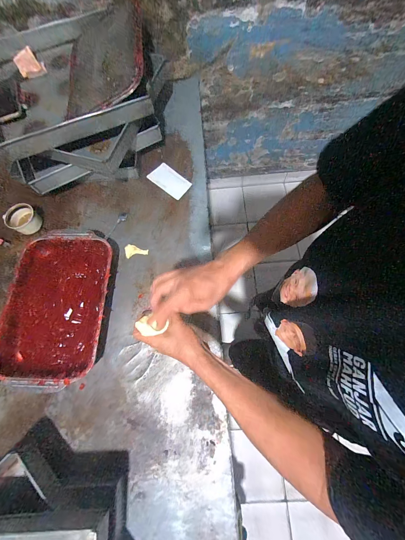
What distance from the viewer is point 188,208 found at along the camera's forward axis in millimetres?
784

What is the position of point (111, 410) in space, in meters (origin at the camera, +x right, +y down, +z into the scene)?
(-0.233, 0.361, 0.589)

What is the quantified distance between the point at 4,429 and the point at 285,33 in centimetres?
155.3

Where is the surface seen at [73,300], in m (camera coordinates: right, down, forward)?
(-0.352, 0.084, 0.626)

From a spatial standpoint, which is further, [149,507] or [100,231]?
[100,231]

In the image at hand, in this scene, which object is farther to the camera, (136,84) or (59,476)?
(136,84)

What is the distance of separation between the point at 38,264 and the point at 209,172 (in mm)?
1178

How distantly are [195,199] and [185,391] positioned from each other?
1.949 feet

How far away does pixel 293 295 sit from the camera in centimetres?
33.6

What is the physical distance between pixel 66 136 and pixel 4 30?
1.949ft

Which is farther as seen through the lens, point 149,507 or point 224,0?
point 224,0

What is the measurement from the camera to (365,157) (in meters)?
0.32

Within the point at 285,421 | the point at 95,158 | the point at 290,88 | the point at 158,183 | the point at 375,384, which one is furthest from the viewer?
the point at 290,88

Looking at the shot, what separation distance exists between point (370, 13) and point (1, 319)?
1578mm

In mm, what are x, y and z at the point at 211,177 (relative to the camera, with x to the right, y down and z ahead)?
(61, -626, 1552)

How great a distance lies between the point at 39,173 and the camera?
0.72m

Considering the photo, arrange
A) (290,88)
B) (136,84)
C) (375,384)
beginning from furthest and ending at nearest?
1. (290,88)
2. (136,84)
3. (375,384)

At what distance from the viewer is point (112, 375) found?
62.3 centimetres

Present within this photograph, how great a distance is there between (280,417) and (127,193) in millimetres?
784

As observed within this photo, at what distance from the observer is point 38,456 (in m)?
0.51

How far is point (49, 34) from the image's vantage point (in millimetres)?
826

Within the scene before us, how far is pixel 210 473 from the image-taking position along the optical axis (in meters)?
0.54

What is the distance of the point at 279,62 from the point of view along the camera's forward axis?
3.124ft
